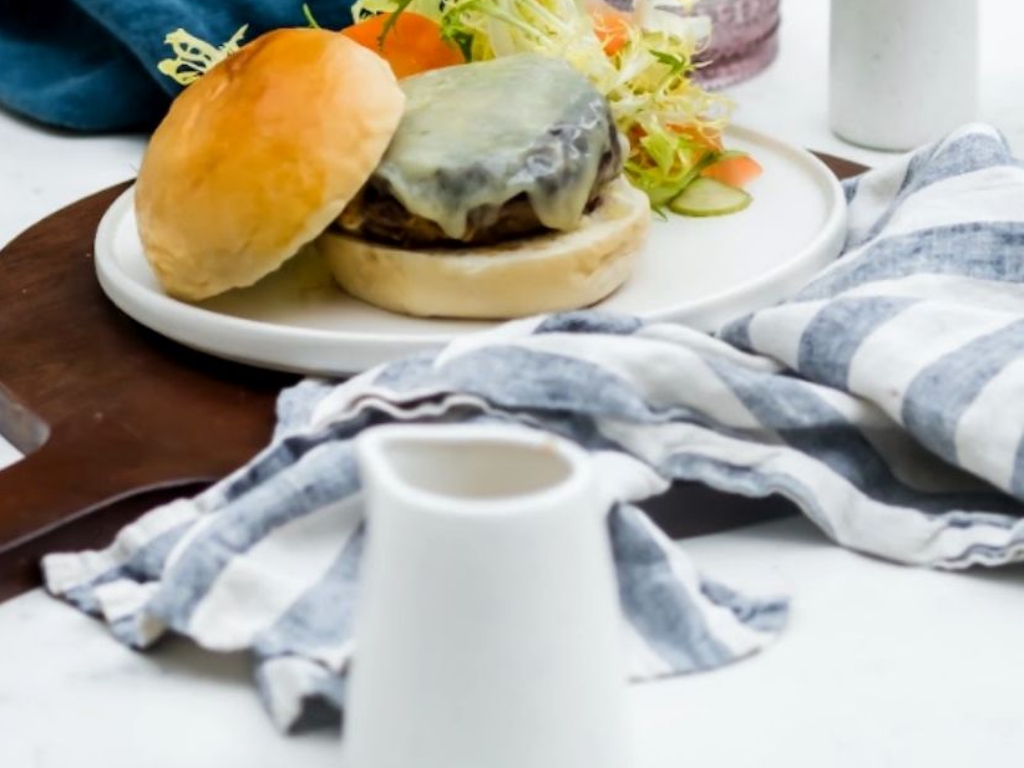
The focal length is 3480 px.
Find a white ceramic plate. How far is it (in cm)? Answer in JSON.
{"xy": [369, 337], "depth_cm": 108.9}
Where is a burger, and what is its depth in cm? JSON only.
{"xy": [390, 182], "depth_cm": 109.6}
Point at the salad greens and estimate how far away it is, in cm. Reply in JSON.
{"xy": [551, 23], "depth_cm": 120.3}
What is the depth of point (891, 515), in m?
1.040
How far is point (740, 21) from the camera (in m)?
1.372
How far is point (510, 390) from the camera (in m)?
1.042
